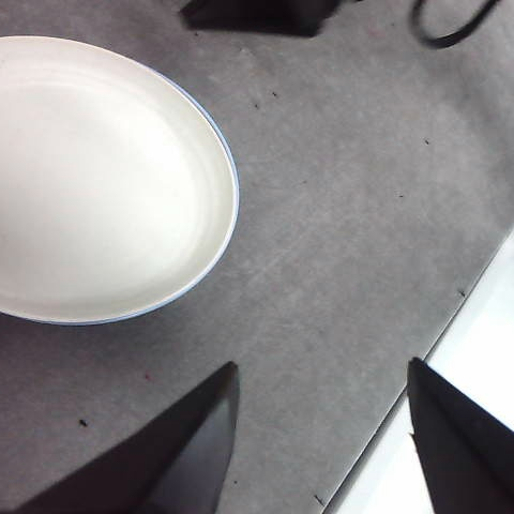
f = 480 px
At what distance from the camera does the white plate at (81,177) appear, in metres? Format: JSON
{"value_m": 0.318}
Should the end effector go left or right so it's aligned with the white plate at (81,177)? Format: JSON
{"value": "left"}
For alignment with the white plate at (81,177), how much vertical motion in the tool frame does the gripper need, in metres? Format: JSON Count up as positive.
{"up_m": 0.009}
